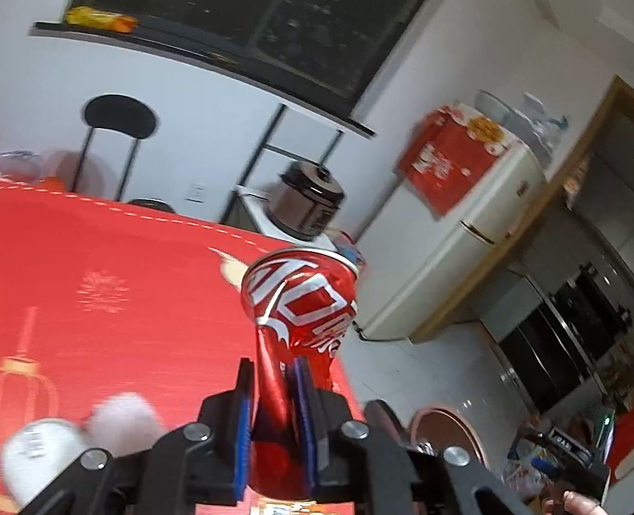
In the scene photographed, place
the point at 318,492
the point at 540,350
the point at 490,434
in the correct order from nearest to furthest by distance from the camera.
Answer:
the point at 318,492, the point at 490,434, the point at 540,350

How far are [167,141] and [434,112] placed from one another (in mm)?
1368

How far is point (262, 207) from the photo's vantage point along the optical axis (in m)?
1.415

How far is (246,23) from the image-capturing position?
109.3cm

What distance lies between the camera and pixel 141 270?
0.406m

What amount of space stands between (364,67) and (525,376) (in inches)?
118.07

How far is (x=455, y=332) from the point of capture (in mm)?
2690

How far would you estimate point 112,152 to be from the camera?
3.572 feet

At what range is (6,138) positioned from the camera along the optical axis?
0.759 meters

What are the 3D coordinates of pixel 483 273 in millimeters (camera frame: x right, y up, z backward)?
(1011, -76, -1830)

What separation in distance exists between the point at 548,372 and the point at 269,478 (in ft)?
11.272

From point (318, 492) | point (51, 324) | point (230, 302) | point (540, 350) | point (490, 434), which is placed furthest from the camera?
point (540, 350)

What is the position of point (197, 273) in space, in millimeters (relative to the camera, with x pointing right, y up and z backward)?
(-175, -22, -464)

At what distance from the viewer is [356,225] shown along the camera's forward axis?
82.17 inches

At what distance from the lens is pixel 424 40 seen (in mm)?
1322

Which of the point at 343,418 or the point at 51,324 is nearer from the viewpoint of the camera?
the point at 343,418

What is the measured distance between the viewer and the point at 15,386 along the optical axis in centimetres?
19.6

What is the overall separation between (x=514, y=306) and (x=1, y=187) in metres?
3.577

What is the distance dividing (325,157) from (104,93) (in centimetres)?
106.6

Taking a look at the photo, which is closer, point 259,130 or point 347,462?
point 347,462

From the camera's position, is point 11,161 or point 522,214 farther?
point 522,214

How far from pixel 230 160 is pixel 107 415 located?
1335 millimetres

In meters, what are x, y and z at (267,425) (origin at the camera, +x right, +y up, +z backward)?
(-0.015, -0.054, -0.096)
